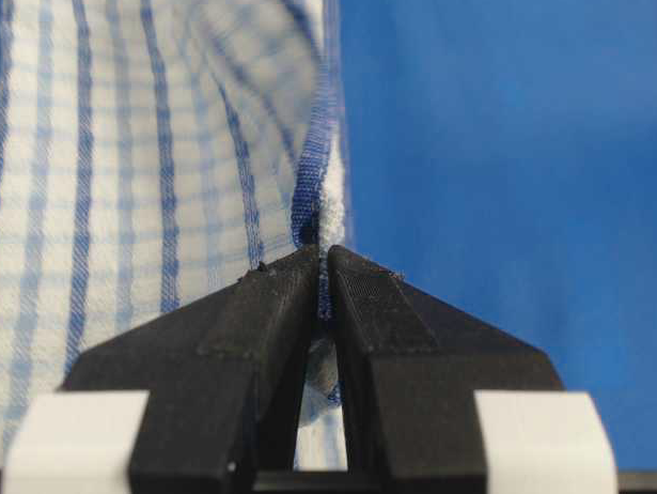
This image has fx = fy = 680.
Question: From this vantage point, how far off is the surface at [415, 5]?
Answer: 12.2in

Question: Would the surface at [358, 82] be farther from the viewpoint than the surface at [44, 51]? Return a boolean.
Answer: true

Question: Where along the depth axis is the surface at [150, 203], counting from the camera?
Answer: 9.4in

Question: i need the depth for the surface at [507, 73]
Answer: 12.1in

